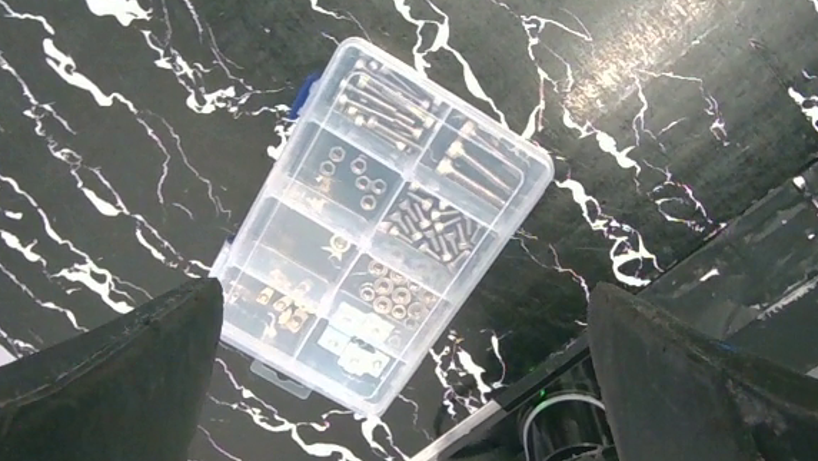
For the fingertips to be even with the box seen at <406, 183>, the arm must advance 154 millimeters.
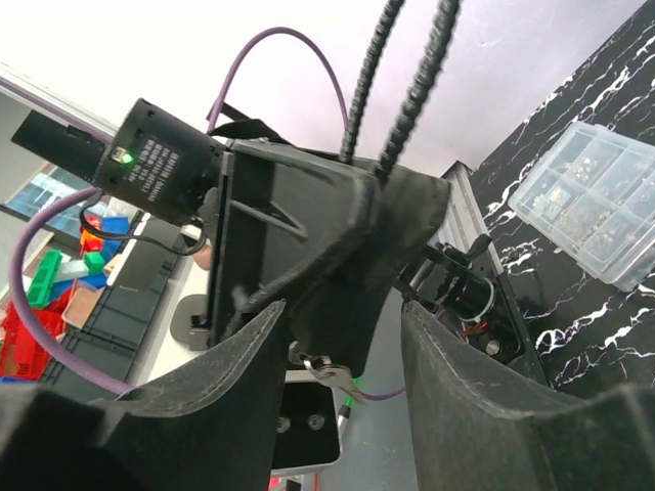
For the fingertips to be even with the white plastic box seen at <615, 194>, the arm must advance 251 millimeters.
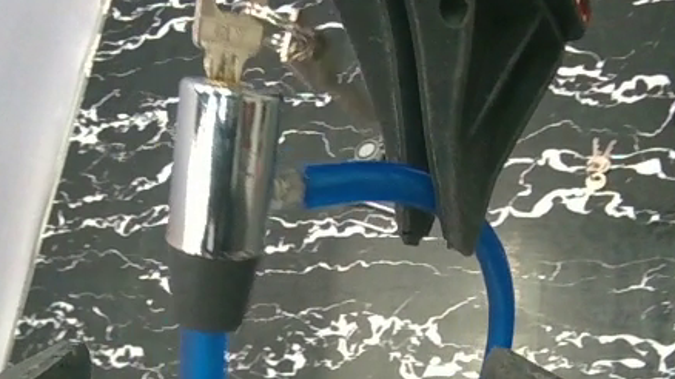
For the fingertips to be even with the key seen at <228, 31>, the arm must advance 58 millimeters.
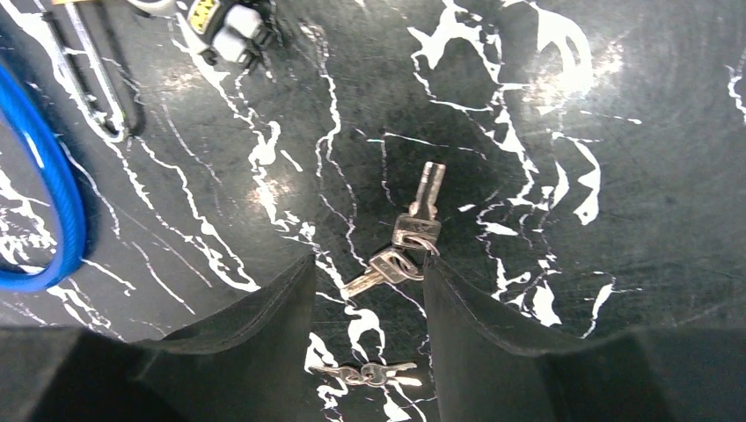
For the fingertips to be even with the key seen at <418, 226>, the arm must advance 17 millimeters.
